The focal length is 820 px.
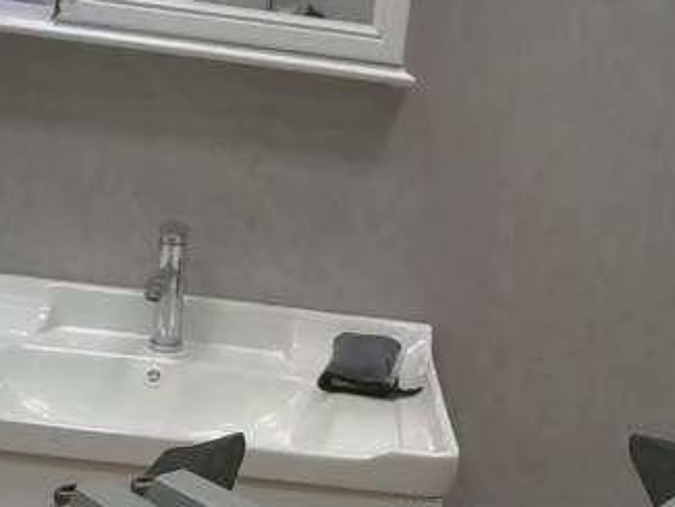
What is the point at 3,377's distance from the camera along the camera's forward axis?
3.833 ft

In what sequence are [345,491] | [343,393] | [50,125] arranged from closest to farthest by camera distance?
[345,491] → [343,393] → [50,125]

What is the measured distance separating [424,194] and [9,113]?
2.117 feet

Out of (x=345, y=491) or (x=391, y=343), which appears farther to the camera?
(x=391, y=343)

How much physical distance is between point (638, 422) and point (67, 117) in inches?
40.73

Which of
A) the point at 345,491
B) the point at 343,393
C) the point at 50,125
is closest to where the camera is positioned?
the point at 345,491

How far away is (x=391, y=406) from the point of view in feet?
3.527

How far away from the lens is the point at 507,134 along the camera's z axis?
4.090ft

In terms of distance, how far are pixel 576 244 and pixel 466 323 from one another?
0.217 metres

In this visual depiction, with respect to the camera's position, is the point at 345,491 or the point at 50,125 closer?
the point at 345,491

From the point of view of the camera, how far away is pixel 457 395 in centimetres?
131.0

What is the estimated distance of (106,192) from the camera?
1.283 metres

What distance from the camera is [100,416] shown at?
1.184 metres

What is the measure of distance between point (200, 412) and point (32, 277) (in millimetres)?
355

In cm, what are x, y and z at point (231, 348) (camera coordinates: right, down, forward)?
(-16.3, 14.7, 127.4)

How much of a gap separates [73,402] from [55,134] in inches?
16.06

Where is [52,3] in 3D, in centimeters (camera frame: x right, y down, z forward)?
(-42.0, -37.2, 123.6)

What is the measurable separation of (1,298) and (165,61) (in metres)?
0.440

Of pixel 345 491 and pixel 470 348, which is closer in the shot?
pixel 345 491

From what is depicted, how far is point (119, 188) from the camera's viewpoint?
1.281 meters

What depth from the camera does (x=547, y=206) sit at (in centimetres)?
126.2

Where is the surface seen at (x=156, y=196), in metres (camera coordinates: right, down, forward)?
(-0.278, -0.088, 1.281)

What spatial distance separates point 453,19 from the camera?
1221 mm
